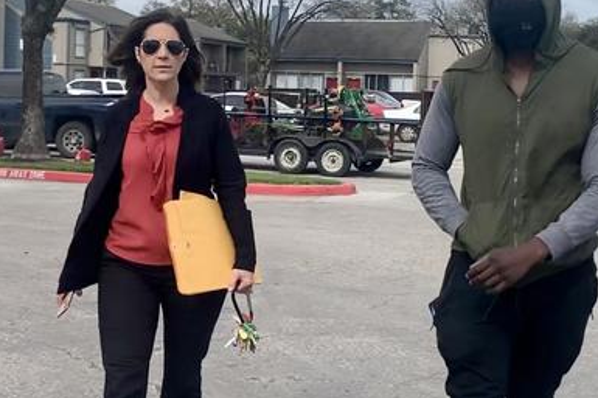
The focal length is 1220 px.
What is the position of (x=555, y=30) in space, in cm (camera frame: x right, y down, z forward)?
(76, -50, 362)

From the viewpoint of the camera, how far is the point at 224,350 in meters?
7.44

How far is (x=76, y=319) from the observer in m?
8.17

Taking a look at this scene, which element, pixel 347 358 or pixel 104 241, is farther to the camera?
pixel 347 358

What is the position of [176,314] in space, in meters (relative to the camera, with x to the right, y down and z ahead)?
(-0.43, 0.41, 4.31)

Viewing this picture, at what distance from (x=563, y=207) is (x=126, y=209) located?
1520mm

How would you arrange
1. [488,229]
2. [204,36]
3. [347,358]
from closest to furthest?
[488,229], [347,358], [204,36]

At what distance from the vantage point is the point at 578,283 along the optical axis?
3.70 meters

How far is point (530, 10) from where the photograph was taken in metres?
3.59

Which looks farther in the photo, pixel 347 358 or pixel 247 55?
pixel 247 55

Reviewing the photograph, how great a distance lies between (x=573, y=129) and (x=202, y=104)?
1427 millimetres

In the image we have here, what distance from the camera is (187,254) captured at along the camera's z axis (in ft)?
13.6

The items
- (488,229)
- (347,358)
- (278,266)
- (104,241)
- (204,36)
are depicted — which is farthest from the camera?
(204,36)

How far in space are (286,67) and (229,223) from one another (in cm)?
7542

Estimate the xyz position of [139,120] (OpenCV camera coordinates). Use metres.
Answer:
(-0.56, -0.27, 4.29)

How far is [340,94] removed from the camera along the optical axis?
73.8 feet

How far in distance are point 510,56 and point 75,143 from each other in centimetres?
2056

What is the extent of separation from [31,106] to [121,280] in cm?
1847

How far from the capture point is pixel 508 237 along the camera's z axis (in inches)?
140

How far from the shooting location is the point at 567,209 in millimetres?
3576

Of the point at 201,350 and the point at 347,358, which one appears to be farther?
the point at 347,358

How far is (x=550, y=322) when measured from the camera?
3.67 m

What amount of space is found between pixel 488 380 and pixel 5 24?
2382 inches
